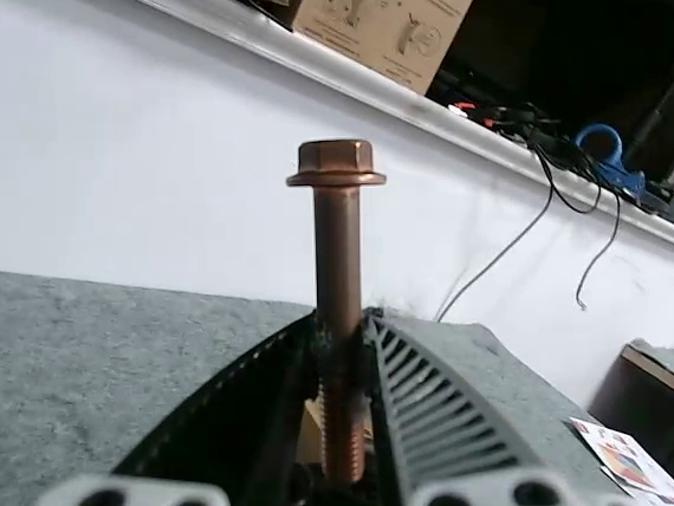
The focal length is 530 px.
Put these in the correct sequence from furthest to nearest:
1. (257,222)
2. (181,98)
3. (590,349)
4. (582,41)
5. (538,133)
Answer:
(590,349) → (582,41) → (538,133) → (257,222) → (181,98)

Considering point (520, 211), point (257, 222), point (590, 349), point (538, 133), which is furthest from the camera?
point (590, 349)

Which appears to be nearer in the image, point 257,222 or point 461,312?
point 257,222

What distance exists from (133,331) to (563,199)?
0.592 m

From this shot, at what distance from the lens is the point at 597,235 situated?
2.799 feet

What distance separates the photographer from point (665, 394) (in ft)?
3.524

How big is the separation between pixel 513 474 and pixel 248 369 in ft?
0.189

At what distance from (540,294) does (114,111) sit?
2.244ft

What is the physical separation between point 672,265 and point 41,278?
1.079m

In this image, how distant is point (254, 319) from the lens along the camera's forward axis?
52.2cm

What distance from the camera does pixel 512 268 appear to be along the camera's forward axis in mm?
783

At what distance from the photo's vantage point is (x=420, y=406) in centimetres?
9.7

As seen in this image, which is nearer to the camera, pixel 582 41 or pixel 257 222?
pixel 257 222

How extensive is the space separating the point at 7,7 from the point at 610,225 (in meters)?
0.841

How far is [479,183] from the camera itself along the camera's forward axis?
67.8 centimetres

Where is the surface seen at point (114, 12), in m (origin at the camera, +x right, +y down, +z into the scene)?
(-0.159, -0.172, 0.384)

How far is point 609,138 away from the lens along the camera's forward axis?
0.784 meters

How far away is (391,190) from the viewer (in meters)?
0.606

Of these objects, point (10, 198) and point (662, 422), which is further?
point (662, 422)

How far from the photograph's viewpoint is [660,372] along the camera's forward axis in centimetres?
103.8

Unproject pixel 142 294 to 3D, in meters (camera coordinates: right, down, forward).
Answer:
(-0.174, 0.037, 0.477)

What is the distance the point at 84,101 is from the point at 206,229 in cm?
15.2

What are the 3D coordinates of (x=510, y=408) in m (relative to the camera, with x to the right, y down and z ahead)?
(0.187, 0.168, 0.575)
